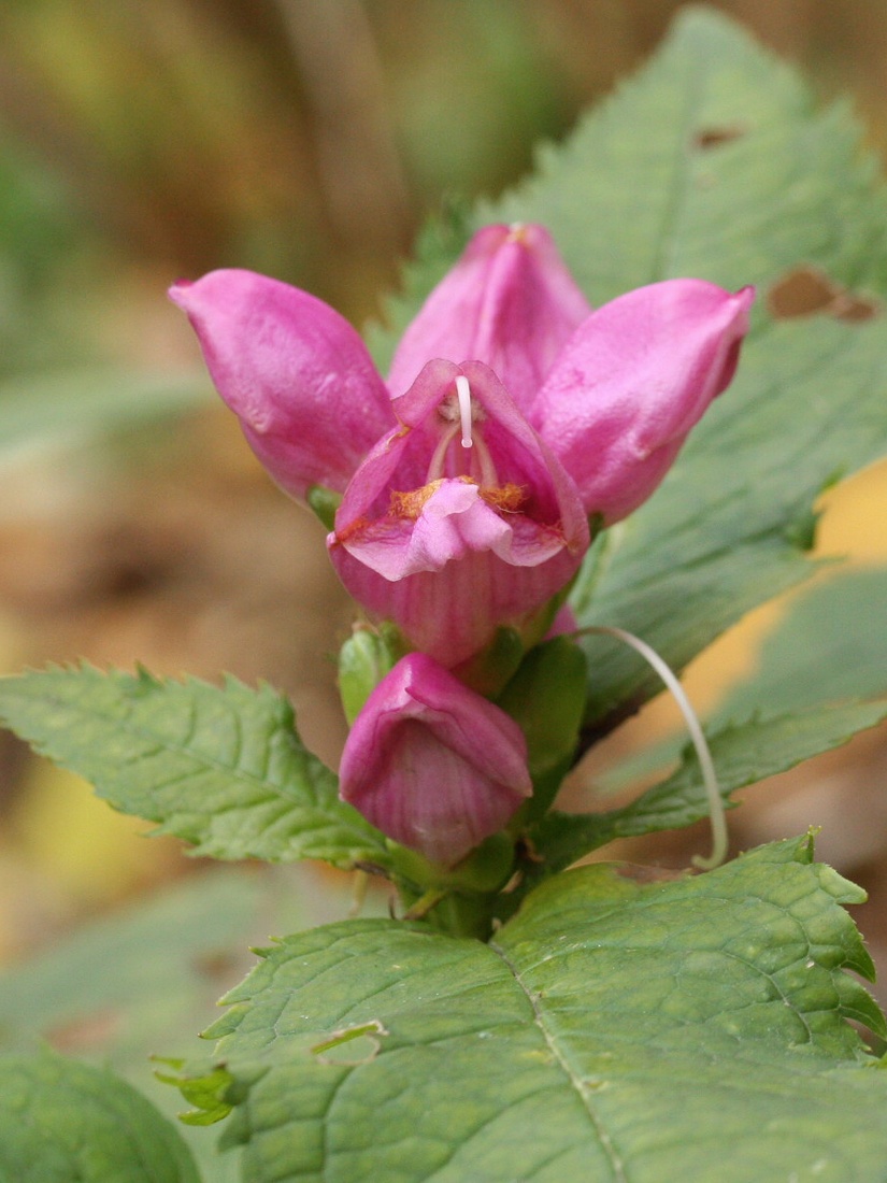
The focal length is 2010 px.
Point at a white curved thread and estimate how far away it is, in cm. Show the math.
Pixel: (694, 733)
Edges: (625, 629), (726, 854)
Size in pixels = sqrt((726 - 625)^2 + (854 - 629)^2) = 247 px
Physical size ≈ 1.6 cm
Depth = focal length * physical size / size in pixels = 2010 * 1.6 / 247 = 13.0 cm
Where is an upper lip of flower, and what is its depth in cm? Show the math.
Pixel: (437, 468)
Edges: (352, 482), (567, 476)
Size in pixels = sqrt((567 - 352)^2 + (482 - 476)^2) = 215 px
Physical size ≈ 1.3 cm
Depth = focal length * physical size / size in pixels = 2010 * 1.3 / 215 = 12.2 cm
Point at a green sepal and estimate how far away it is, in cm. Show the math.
Pixel: (546, 714)
Edges: (540, 816), (556, 637)
Size in pixels = sqrt((556 - 540)^2 + (816 - 637)^2) = 180 px
Physical size ≈ 1.1 cm
Depth = focal length * physical size / size in pixels = 2010 * 1.1 / 180 = 12.3 cm
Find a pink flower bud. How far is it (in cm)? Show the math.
Pixel: (434, 761)
Edges: (382, 682), (482, 840)
Size in pixels = sqrt((482 - 382)^2 + (840 - 682)^2) = 187 px
Physical size ≈ 1.1 cm
Depth = focal length * physical size / size in pixels = 2010 * 1.1 / 187 = 11.8 cm
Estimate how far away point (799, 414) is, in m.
0.158
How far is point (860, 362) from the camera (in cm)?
16.1
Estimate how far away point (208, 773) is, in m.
0.131
